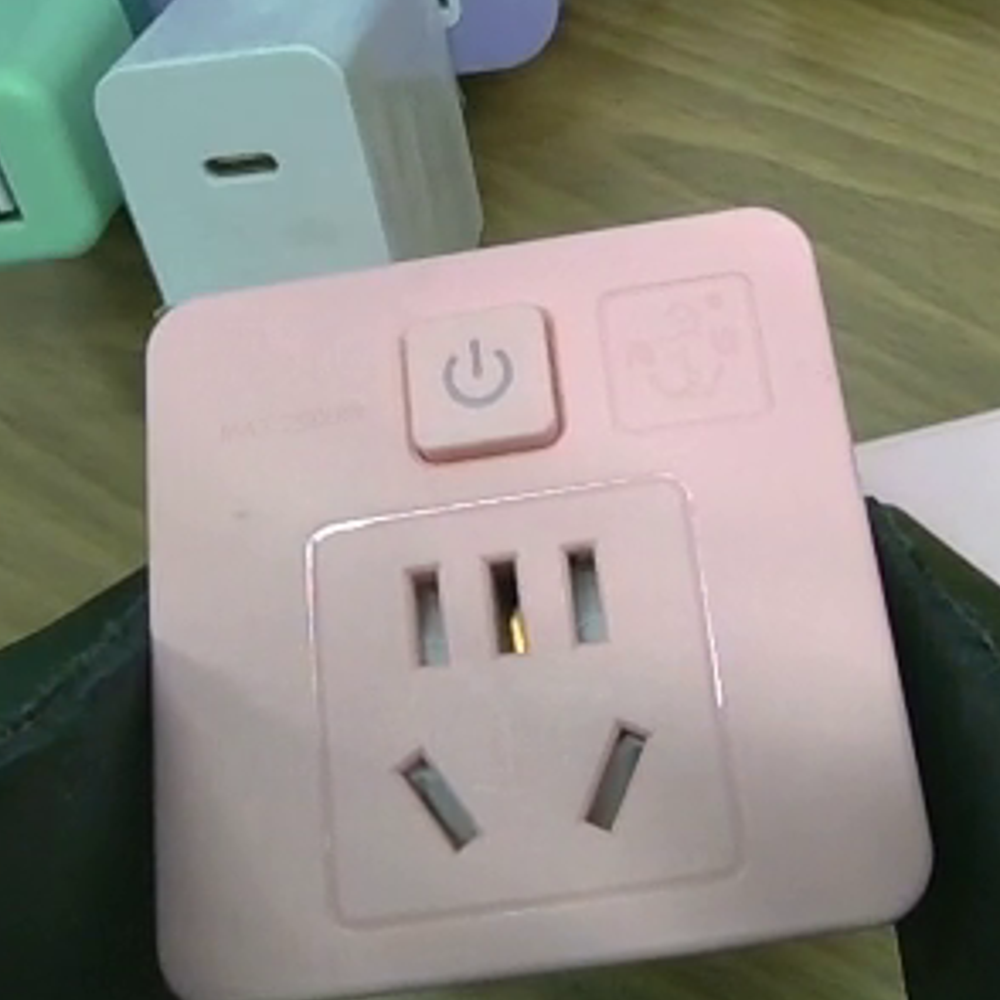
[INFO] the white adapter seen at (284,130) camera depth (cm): 15
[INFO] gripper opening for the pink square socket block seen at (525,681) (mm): 60
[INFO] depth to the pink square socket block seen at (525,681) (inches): 4
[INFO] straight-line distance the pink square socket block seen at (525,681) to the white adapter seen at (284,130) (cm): 7
